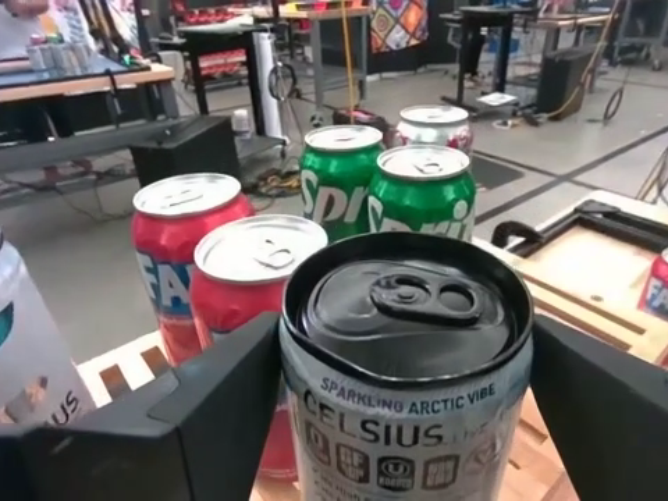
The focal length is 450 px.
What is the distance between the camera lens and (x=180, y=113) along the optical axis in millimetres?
3098

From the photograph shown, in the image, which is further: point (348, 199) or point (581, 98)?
point (581, 98)

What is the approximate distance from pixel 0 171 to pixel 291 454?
2679 mm

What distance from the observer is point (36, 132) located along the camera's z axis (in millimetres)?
2469

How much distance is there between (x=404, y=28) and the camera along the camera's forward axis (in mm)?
5439

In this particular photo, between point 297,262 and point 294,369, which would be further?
point 297,262

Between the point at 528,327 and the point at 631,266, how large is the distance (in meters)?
0.70

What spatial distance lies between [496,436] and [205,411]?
5.5 centimetres

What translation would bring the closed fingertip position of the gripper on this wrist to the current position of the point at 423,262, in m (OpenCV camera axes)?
(0.005, -0.017, 0.003)

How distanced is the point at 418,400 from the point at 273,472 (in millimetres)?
163

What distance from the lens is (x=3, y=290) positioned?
12.4cm

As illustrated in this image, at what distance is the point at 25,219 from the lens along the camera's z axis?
285.3 centimetres

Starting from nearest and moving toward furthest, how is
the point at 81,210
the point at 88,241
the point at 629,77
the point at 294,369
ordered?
the point at 294,369 → the point at 88,241 → the point at 81,210 → the point at 629,77

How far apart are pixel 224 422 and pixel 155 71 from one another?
2.75 m

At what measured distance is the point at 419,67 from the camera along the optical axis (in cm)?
575.9

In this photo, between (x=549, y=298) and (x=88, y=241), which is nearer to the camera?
(x=549, y=298)

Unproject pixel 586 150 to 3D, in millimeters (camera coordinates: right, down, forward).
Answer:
(1988, -783, 3409)

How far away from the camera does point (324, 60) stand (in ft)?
14.87

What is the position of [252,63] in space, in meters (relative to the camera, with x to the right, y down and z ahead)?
(-0.586, -1.363, 3.327)

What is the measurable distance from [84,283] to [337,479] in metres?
2.42

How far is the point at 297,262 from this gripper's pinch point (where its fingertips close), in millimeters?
75

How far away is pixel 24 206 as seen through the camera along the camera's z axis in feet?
9.74

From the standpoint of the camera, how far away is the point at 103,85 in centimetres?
236.2

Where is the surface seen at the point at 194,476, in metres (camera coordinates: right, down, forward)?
(-0.019, 0.031, 0.063)

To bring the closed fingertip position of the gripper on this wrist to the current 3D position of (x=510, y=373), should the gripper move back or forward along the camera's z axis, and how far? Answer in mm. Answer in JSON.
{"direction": "back", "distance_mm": 26}

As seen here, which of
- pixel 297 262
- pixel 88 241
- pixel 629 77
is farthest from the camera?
pixel 629 77

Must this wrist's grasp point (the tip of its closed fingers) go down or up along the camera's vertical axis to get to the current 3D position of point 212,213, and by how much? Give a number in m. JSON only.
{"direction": "up", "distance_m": 0.038}
